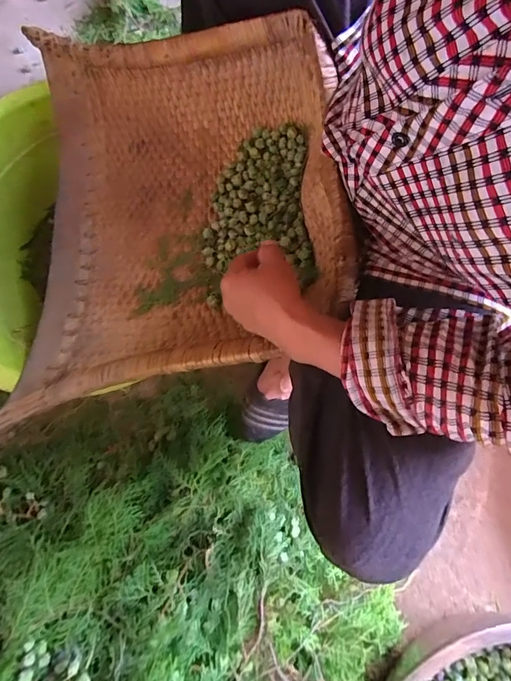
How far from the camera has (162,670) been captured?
60.1 centimetres

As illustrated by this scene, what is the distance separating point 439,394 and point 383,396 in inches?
1.57

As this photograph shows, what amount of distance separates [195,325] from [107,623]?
41.7 cm

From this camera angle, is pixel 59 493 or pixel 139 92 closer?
pixel 139 92

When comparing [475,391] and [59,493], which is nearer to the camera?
[475,391]

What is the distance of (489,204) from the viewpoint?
211mm

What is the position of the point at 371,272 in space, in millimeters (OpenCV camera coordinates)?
(124, -76, 393)

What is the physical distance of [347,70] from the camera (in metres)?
0.367

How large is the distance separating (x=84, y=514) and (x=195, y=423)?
0.597ft

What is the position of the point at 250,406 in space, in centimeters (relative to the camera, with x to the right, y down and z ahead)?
(0.2, 8.7, 67.2)

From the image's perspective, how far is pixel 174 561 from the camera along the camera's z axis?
64.4cm

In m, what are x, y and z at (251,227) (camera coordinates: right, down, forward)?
(-0.001, -0.157, 0.506)

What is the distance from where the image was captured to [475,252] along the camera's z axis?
245 millimetres

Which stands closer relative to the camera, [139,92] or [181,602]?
[139,92]

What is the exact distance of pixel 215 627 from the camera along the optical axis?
2.123 ft

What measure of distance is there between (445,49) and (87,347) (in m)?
0.506

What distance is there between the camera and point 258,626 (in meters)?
0.648

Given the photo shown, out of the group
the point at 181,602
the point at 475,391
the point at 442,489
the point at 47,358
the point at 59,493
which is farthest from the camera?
the point at 59,493

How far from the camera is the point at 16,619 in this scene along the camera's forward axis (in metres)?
0.615

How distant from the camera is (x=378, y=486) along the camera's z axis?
0.321 meters

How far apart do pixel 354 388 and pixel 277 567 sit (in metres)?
0.429

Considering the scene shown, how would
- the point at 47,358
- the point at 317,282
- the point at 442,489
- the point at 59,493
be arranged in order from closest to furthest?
the point at 442,489, the point at 317,282, the point at 47,358, the point at 59,493

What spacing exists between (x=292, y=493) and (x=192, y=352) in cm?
35.7
